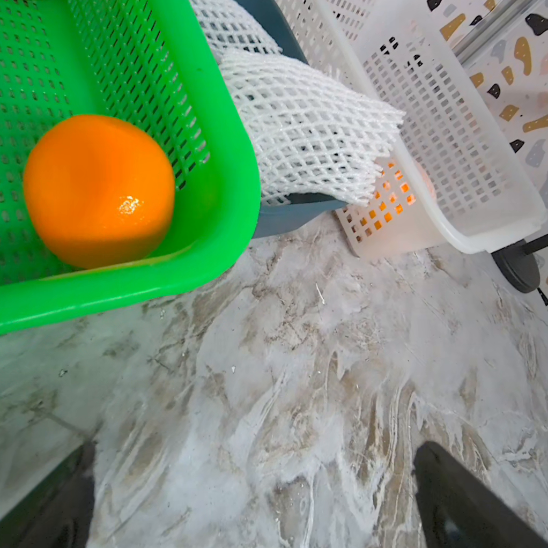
Relative to the gripper's current aim, how far over and up or down is the bare orange at 96,171?

Approximately 7.1 centimetres to the left and 4.7 centimetres up.

What move in the plane at right angles to the fingers makes the tool tip face the green basket at 100,49 head-on?

Shift 10.3 centimetres to the left and 9.7 centimetres up.

What forward distance along the gripper's axis separates the fingertips from the green basket at 100,49?

Around 21.5 centimetres to go.

